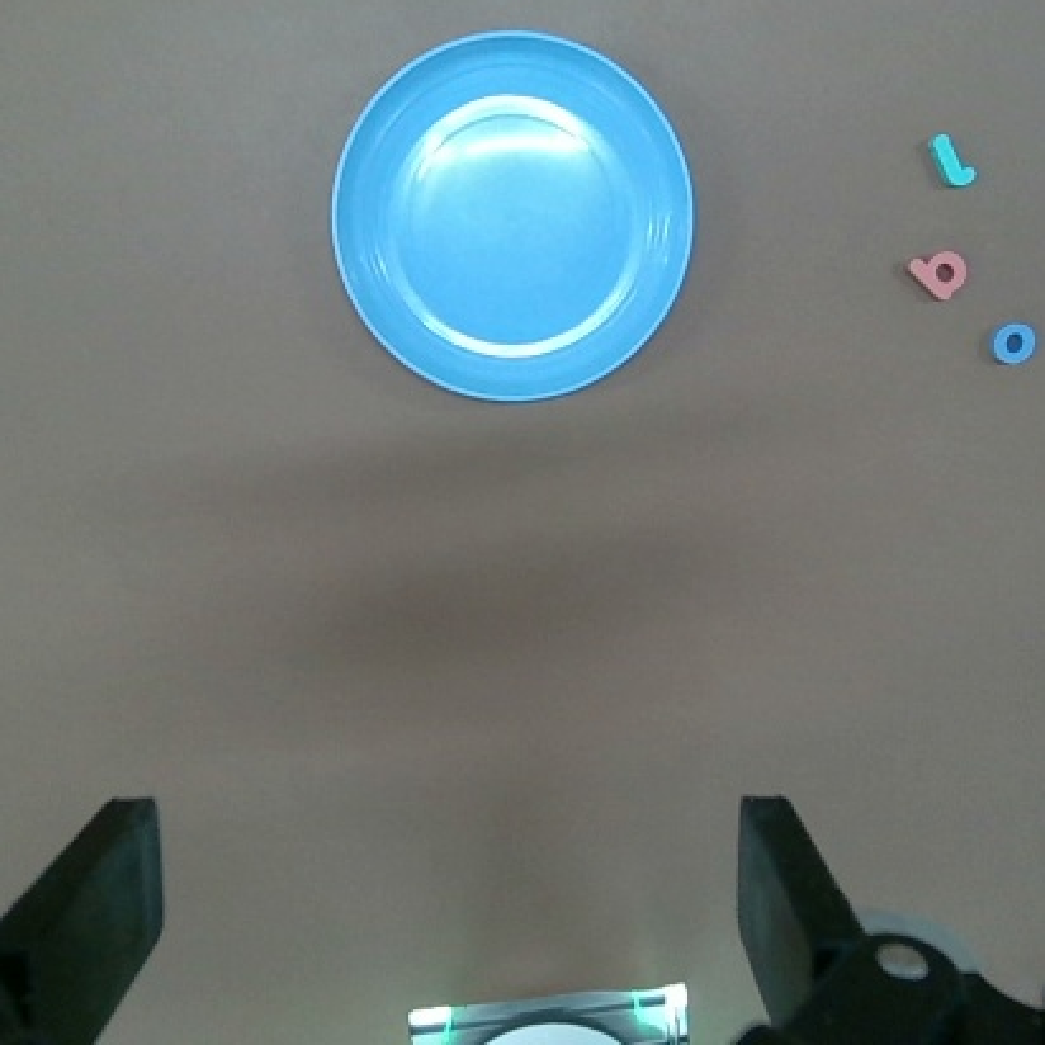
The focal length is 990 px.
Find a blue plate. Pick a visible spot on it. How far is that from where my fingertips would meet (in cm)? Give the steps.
Where the fingertips would meet: at (453, 818), depth ≈ 16.4 cm
Blue plate: at (516, 188), depth ≈ 55.2 cm
Ahead = object depth - fingertip depth = 55.2 - 16.4 = 38.8 cm
Right of the fingertips ≈ 1.1 cm
Down from the fingertips ≈ -20.7 cm
Total distance = √(ahead² + right² + down²) = √(38.8² + 1.1² + (-20.7)²) = 44.0 cm
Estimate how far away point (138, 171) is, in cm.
54.6
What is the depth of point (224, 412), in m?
0.579
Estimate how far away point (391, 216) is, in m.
0.549
